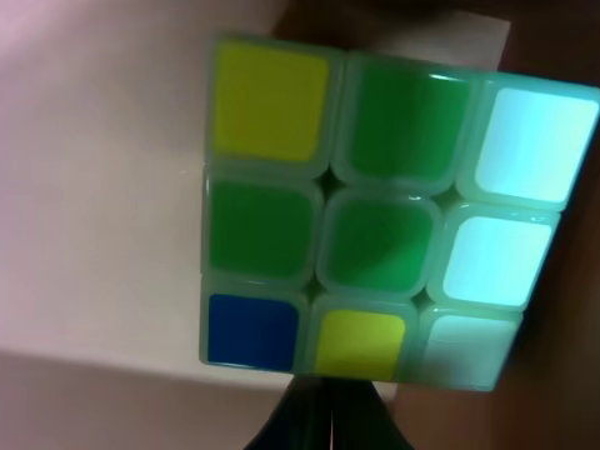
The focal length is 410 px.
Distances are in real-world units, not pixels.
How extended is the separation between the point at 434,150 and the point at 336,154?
0.015 m

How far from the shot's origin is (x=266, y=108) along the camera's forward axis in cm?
6.0

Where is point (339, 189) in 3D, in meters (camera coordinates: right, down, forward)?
(0.006, -0.006, 0.064)

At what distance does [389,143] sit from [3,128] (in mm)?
115

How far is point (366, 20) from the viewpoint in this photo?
10.4cm

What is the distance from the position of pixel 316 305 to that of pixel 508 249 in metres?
0.034

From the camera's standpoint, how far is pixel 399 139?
60 mm

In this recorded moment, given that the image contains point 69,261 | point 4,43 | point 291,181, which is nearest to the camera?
point 291,181

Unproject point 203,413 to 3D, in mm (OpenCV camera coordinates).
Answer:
(-37, 72, 159)

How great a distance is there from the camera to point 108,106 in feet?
0.380

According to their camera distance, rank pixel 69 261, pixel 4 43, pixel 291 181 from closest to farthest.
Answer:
1. pixel 291 181
2. pixel 4 43
3. pixel 69 261

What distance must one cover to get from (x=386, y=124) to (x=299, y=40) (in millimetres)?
60

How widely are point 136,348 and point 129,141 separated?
7.4 centimetres

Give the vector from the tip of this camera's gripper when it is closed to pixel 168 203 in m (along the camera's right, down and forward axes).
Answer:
(-0.046, -0.041, 0.032)

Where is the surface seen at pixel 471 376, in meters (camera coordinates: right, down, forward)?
(0.033, 0.029, 0.075)

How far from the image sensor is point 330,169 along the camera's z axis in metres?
0.063

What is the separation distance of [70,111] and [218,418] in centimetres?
11.9

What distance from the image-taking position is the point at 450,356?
73 mm

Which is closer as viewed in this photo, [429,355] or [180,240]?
[429,355]

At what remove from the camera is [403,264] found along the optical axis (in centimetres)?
6.7

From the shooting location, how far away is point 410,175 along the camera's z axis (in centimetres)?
6.2

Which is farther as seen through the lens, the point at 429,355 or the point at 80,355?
the point at 80,355

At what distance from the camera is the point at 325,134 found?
0.199 feet

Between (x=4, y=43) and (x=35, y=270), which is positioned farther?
(x=35, y=270)

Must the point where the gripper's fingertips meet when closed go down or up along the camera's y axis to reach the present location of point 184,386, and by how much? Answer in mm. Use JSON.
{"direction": "down", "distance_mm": 26}

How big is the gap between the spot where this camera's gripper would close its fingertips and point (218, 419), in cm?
8.5

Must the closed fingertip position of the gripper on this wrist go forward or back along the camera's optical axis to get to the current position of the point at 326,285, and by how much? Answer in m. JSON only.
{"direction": "back", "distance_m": 0.026}
